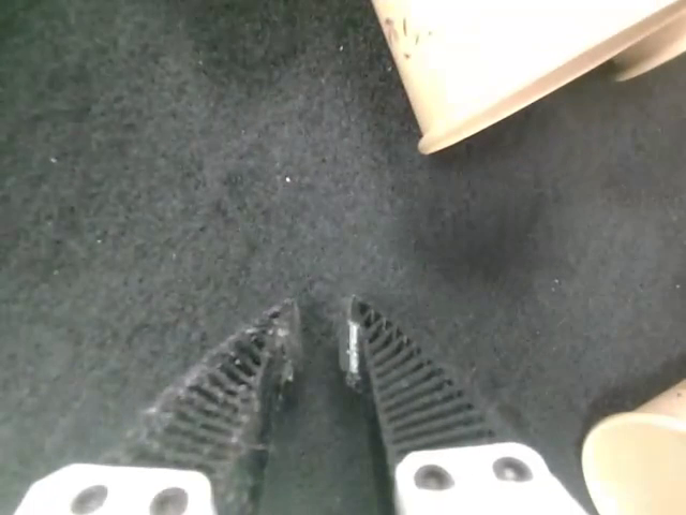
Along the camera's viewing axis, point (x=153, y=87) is thirteen centimetres out.
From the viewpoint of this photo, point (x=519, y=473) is eight centimetres away.
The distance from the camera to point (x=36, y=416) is twelve centimetres.
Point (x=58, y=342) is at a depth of thirteen centimetres.
